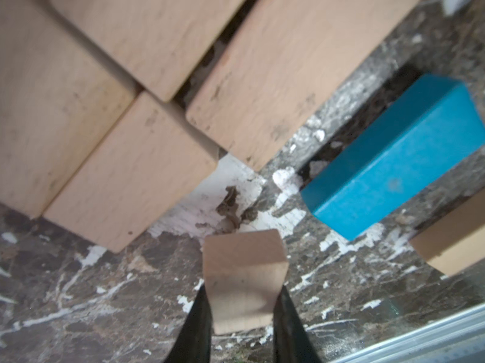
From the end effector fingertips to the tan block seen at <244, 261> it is 0.033 m.
